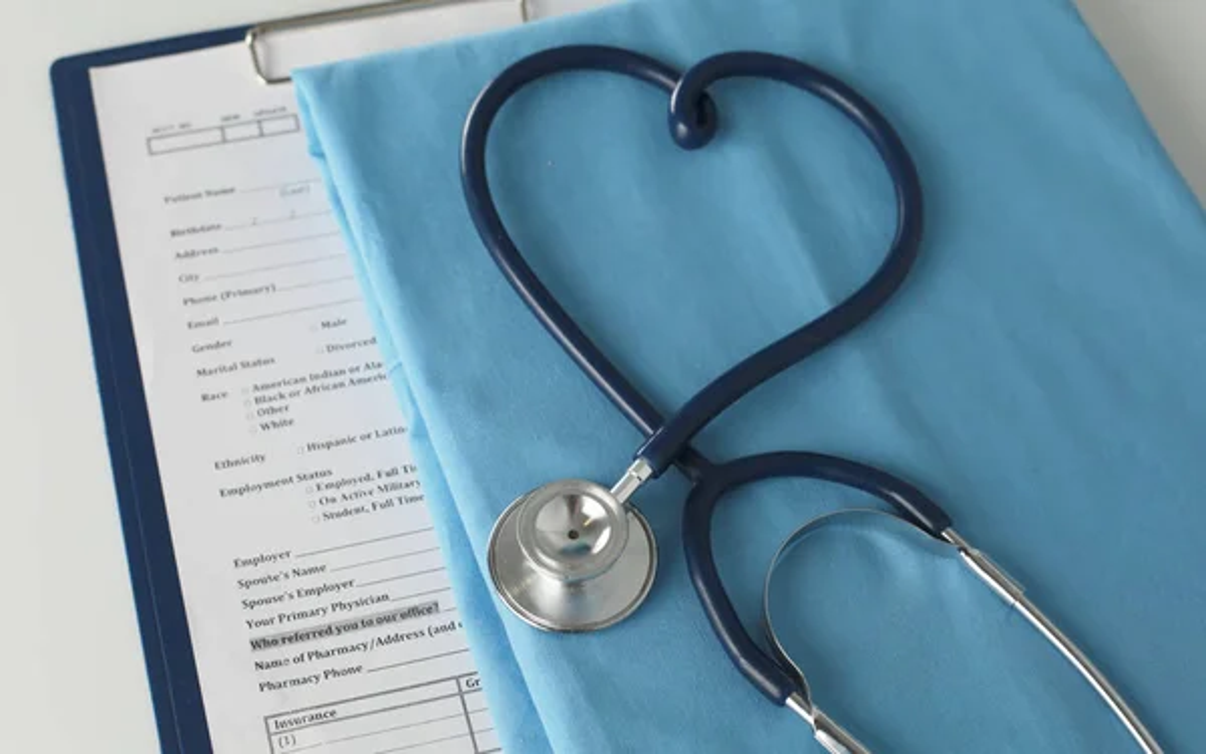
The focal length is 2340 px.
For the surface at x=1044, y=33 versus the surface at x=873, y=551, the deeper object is the surface at x=1044, y=33.
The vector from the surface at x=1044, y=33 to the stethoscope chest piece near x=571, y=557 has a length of 254 millimetres.
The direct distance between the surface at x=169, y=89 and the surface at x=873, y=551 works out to 295 millimetres.
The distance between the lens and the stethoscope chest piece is 638 millimetres.
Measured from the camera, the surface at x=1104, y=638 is 650 millimetres away.
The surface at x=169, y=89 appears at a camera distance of 787 millimetres.
